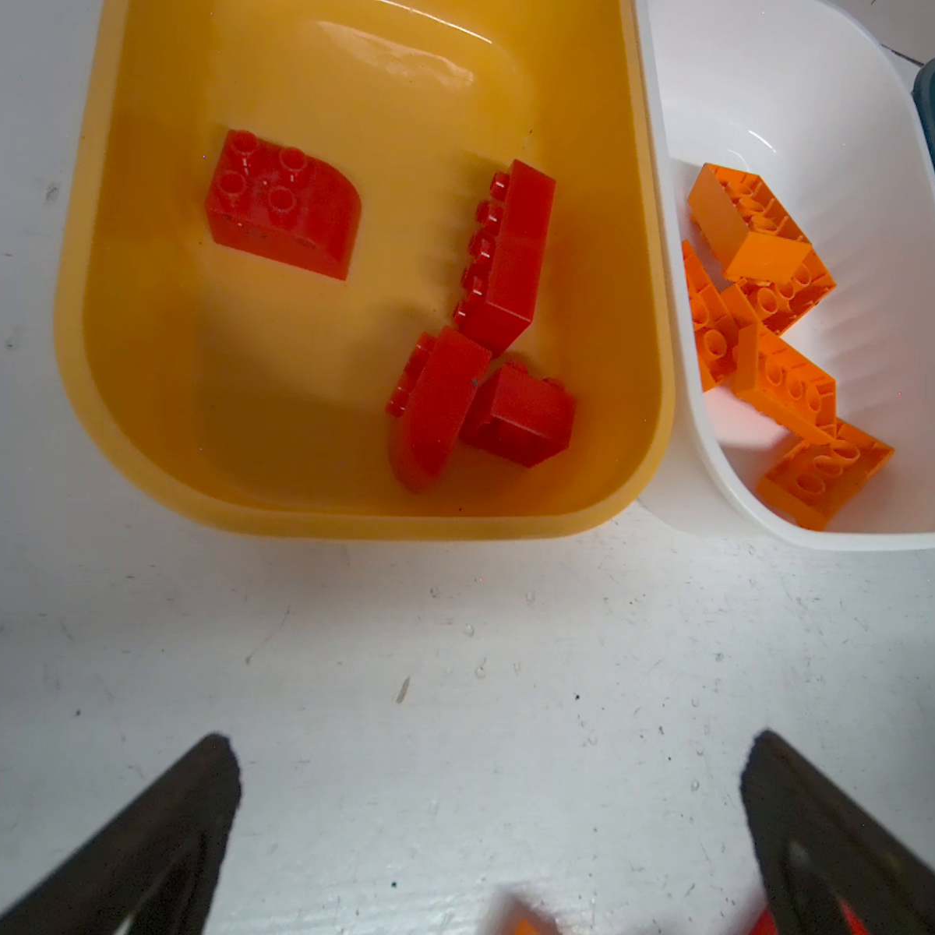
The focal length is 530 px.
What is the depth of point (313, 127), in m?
0.21
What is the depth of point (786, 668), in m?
0.24
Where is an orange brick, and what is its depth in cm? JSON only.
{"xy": [820, 475], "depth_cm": 24.5}
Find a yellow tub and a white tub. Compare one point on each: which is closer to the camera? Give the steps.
Yellow tub: pixel (233, 361), depth ~ 18.4 cm
White tub: pixel (778, 95), depth ~ 28.3 cm
Depths: 18.4 < 28.3
Closer to the camera: yellow tub
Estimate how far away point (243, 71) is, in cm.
20.9
